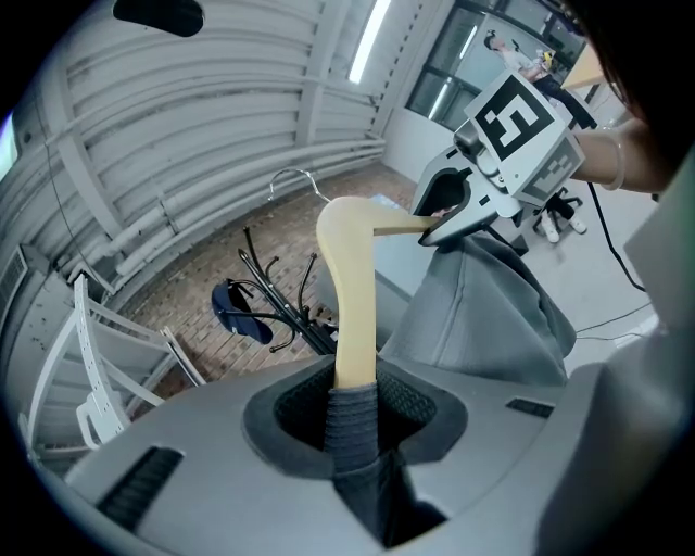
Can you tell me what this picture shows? A fisheye view shows a pale clothes hanger held by a gripper, with a second hand-held gripper near its other arm and grey fabric hanging nearby.
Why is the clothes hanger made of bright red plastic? The hanger isn't red plastic; it is pale and looks like wood, with a metal hook.
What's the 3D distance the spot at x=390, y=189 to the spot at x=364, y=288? 273.5 cm.
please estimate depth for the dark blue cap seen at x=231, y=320 45.8 cm.
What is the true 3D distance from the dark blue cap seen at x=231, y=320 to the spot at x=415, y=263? 68.4 cm.
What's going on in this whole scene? Two grippers are handling a pale hanger and what looks like a grey garment in an indoor room. Behind them are a black coat stand with a dark blue cap on it, a white chair-like frame, and a brick-patterned surface beside a white ribbed one. Someone is seated in the background near some windows.
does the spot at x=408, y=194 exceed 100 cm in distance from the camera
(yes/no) Yes.
